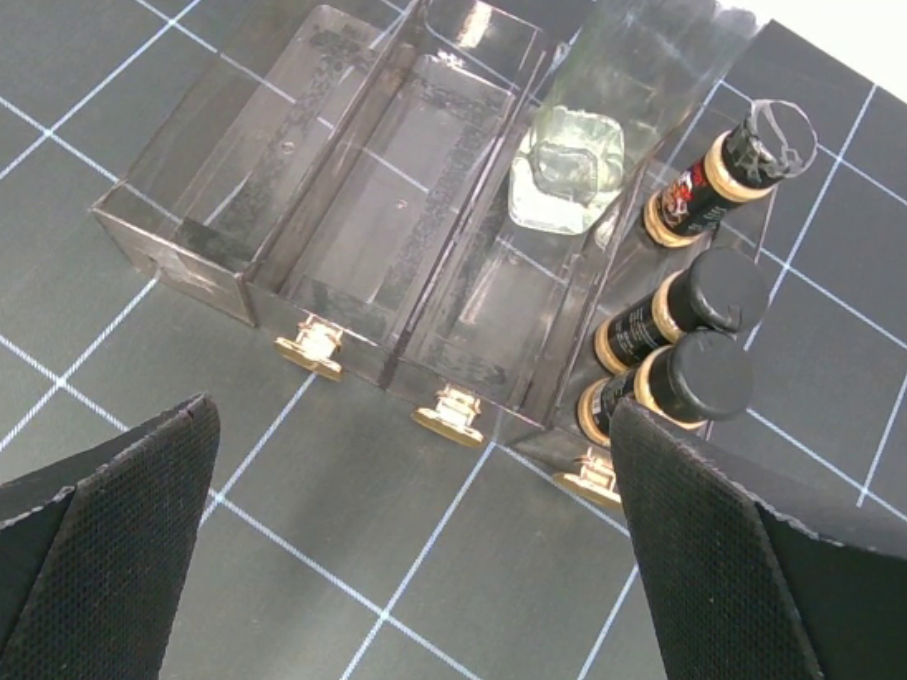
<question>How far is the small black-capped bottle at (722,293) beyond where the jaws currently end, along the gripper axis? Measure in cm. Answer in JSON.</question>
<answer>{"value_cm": 12.0}</answer>
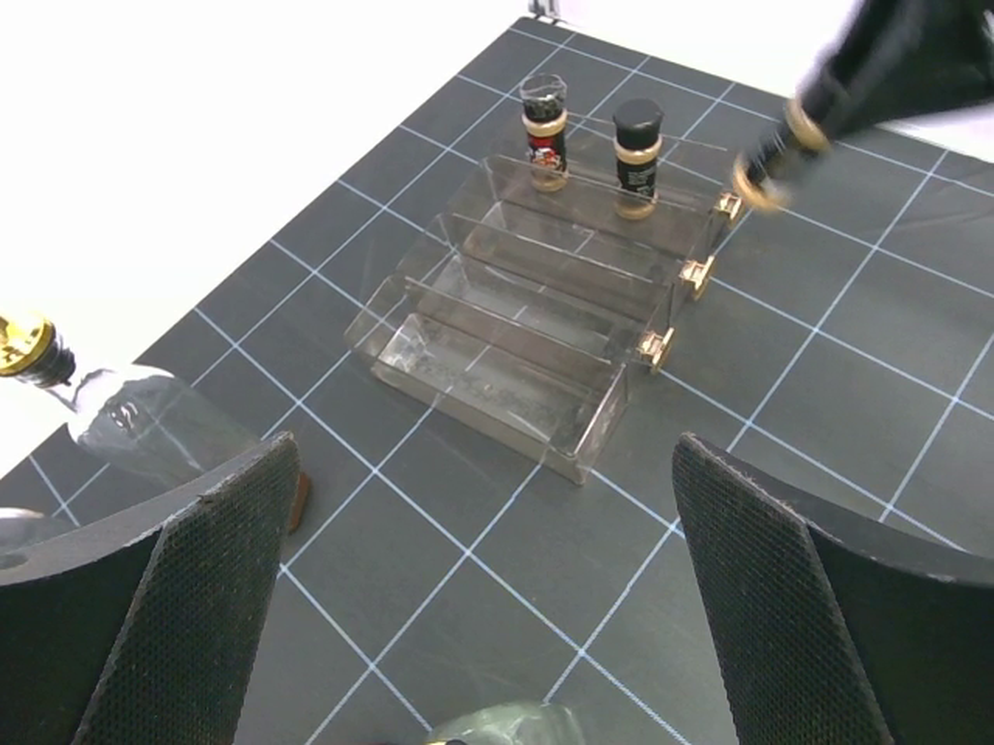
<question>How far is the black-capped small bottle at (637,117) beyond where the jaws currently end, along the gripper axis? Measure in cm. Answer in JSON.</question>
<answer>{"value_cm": 40.5}</answer>
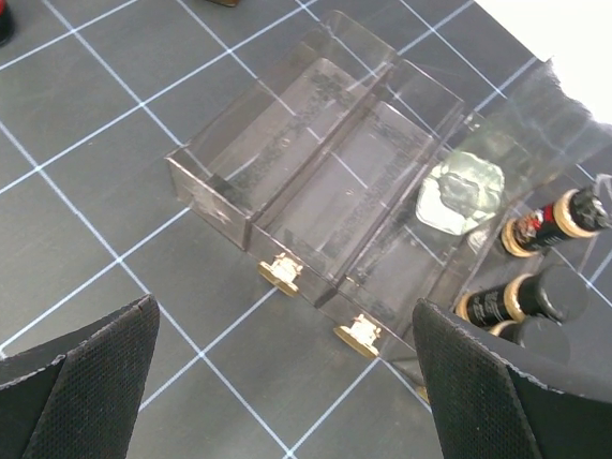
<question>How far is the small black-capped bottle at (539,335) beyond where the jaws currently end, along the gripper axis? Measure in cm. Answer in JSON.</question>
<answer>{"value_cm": 5.5}</answer>
